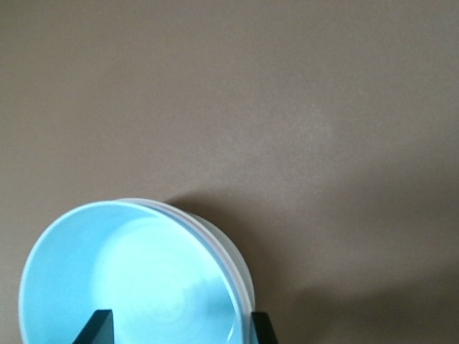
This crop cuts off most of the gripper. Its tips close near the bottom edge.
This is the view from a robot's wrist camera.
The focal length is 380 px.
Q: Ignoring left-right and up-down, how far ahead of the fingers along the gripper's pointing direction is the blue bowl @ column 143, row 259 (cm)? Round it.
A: 5
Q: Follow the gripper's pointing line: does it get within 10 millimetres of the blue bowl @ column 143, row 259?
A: No
